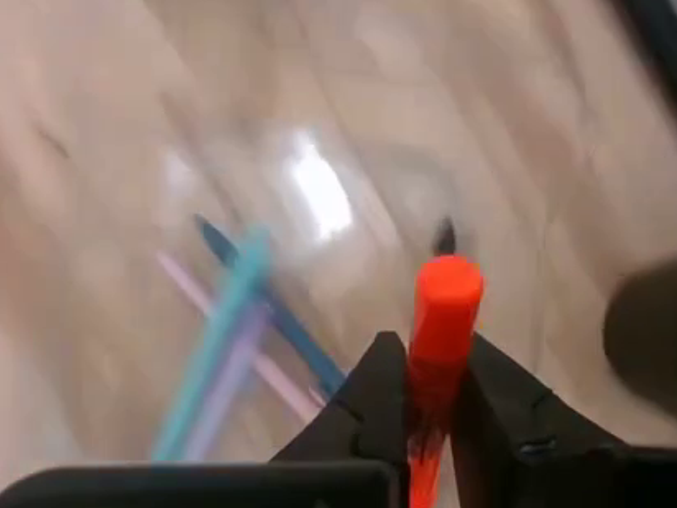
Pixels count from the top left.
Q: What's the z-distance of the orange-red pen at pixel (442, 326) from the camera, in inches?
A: Close to 3.0 inches.
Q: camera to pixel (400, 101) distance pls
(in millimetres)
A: About 286 millimetres from the camera.
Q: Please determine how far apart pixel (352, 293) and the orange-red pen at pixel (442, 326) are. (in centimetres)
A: 19.6 centimetres
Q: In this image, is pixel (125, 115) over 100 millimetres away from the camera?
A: yes
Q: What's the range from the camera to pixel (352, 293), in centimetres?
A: Approximately 27.2 centimetres.
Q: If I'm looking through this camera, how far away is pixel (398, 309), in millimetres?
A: The depth is 274 millimetres.
